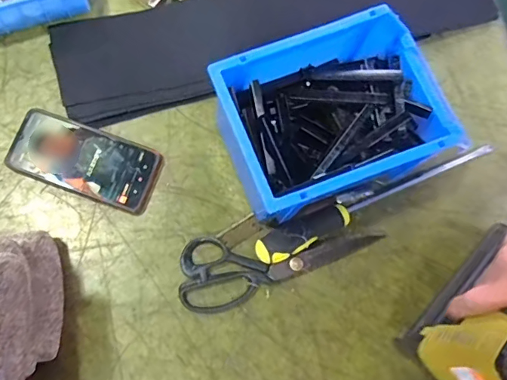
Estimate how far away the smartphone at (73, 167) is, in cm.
51.1
